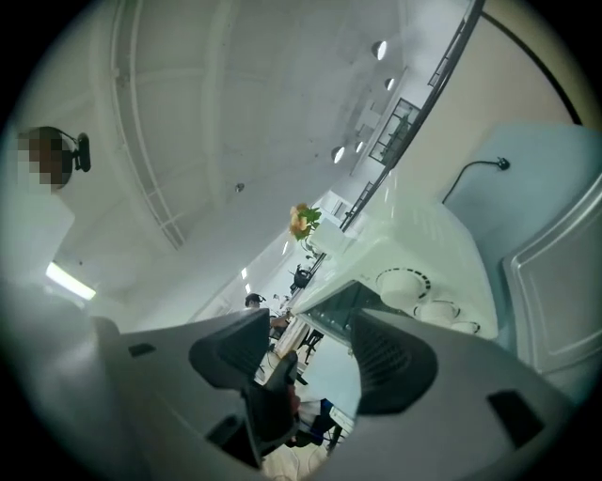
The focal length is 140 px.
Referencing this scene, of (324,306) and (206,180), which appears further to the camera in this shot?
(206,180)

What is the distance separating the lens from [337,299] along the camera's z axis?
46.2 cm

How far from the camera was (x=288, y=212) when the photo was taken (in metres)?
3.830

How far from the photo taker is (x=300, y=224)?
33.3 cm

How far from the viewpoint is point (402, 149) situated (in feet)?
1.603

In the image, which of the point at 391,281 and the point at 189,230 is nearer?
the point at 391,281

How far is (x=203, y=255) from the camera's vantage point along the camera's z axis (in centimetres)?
239.0

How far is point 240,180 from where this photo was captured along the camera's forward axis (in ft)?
9.344

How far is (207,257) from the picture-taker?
2408 millimetres

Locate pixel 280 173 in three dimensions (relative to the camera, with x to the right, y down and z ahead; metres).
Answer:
(-0.743, -1.846, 3.704)

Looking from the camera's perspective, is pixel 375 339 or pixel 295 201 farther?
pixel 295 201

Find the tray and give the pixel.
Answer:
[555, 282]

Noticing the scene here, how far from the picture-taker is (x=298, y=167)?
162.33 inches

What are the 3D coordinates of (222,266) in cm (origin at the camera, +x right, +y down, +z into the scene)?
(-164.4, 52.6, 247.5)

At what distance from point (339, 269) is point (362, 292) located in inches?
16.04

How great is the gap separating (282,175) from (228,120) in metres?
2.032

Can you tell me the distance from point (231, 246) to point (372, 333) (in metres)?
3.104

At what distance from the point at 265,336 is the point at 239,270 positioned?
2.855 meters
